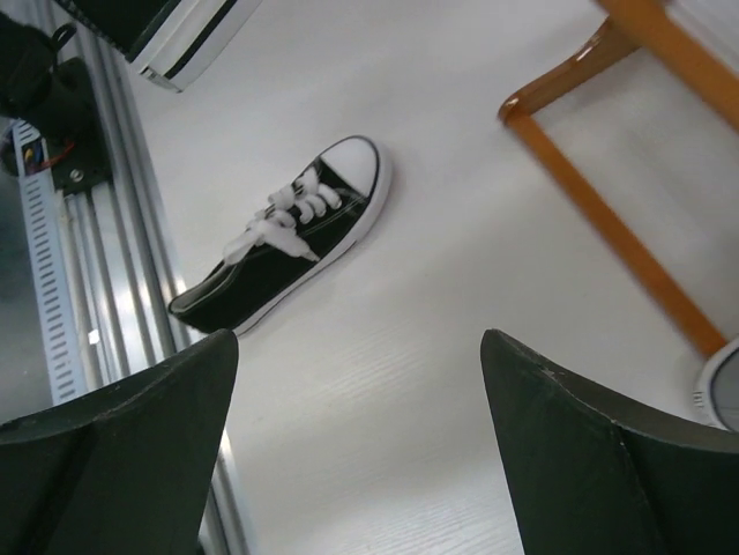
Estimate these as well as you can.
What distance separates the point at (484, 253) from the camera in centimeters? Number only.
43.3
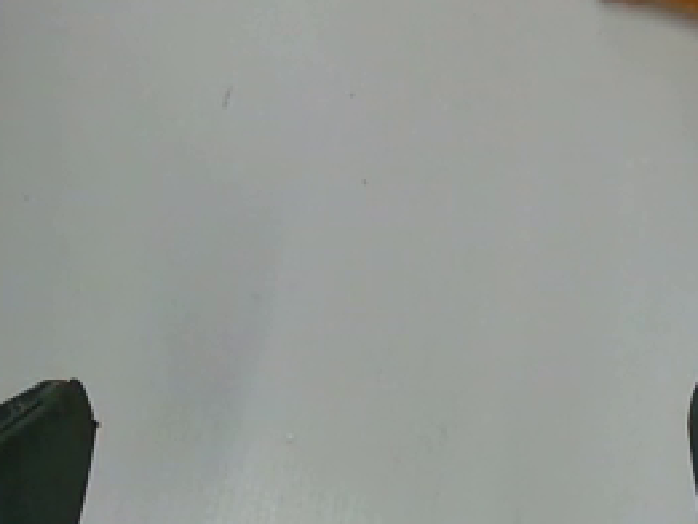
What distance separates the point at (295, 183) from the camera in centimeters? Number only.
36.5
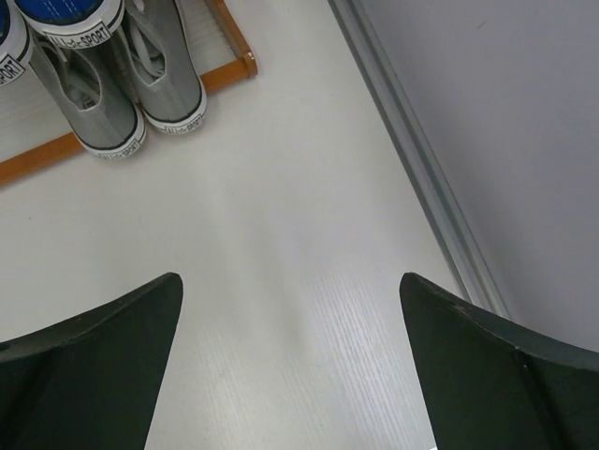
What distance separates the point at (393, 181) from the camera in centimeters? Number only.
41.5
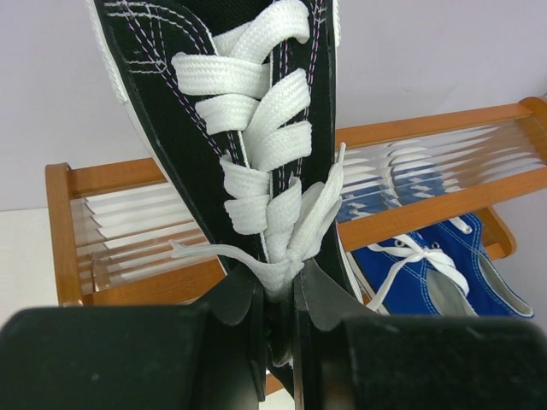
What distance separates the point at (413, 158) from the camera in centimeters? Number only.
42.9
